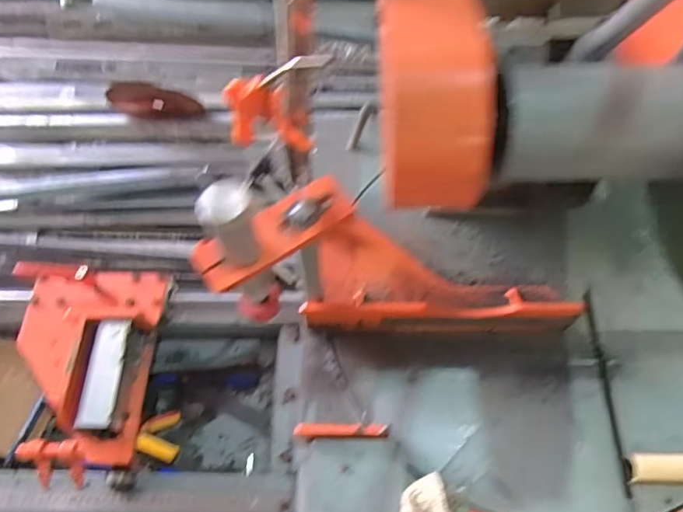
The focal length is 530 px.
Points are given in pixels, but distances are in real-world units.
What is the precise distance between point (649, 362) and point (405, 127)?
1.661 feet

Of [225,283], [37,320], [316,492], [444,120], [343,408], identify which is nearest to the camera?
[444,120]

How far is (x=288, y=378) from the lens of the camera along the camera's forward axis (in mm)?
711

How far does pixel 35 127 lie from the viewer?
1673 mm

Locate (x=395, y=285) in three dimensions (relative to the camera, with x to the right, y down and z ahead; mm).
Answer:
(73, 40, 715)

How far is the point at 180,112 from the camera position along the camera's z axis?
1.61 meters

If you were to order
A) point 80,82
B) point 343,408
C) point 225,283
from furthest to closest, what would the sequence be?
point 80,82
point 343,408
point 225,283

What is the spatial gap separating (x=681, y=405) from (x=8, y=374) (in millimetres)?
904

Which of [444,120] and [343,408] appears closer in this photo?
[444,120]

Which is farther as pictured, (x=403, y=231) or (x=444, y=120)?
(x=403, y=231)

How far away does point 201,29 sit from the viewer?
192.8 cm

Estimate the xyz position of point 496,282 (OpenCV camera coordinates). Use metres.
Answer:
(0.214, 0.037, 0.731)

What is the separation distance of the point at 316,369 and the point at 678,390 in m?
0.44

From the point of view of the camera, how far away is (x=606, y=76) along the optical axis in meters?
0.36

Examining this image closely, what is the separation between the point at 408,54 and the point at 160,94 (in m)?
1.42

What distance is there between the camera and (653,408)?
0.64 meters

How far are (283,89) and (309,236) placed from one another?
0.17m

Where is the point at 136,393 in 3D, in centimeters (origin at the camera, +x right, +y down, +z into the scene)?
(-25.2, 16.9, 65.7)

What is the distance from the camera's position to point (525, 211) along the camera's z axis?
74.7cm

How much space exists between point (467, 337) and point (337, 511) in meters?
0.27

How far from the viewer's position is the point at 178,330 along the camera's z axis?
0.78 metres

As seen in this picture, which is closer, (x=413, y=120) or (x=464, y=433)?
(x=413, y=120)

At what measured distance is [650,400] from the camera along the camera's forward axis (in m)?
0.64
